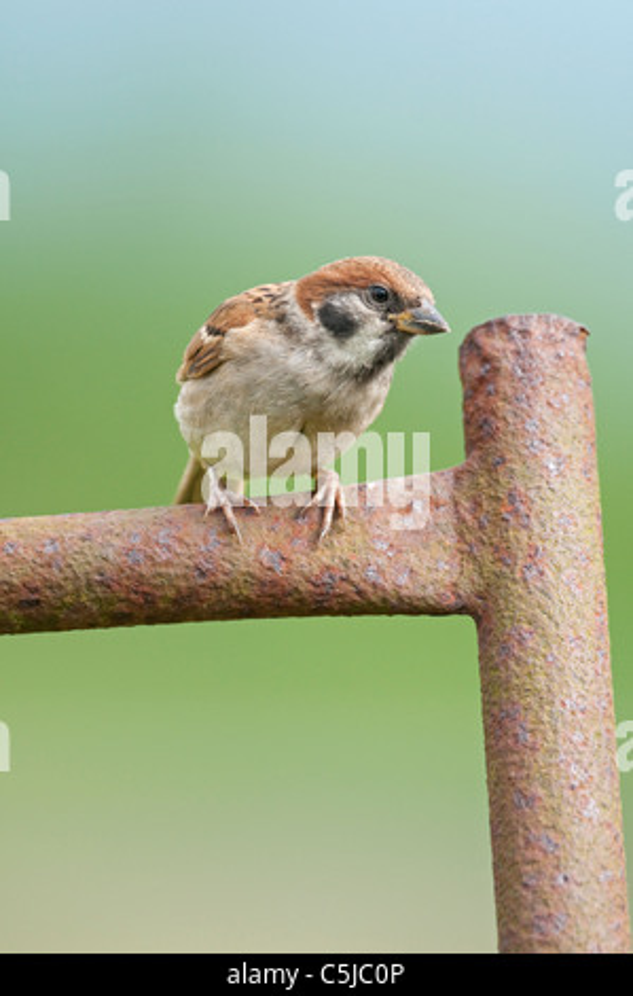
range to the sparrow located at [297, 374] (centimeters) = 40
